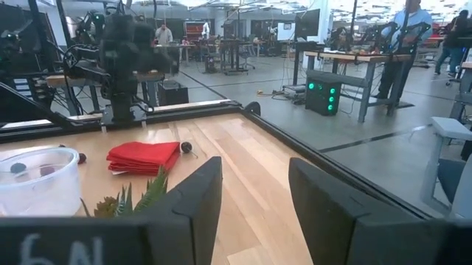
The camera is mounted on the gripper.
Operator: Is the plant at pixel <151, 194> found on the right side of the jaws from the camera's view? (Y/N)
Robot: N
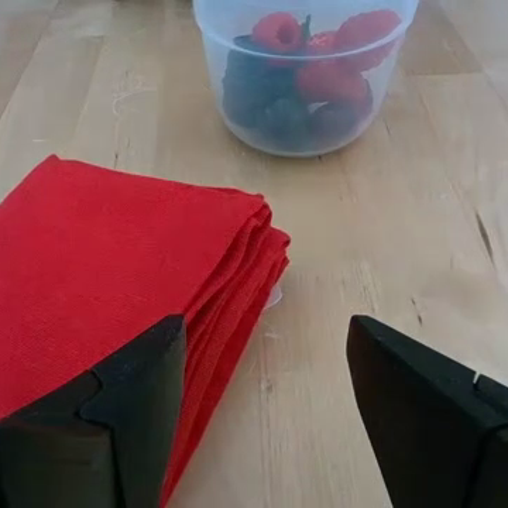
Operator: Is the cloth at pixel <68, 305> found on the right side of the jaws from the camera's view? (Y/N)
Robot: N
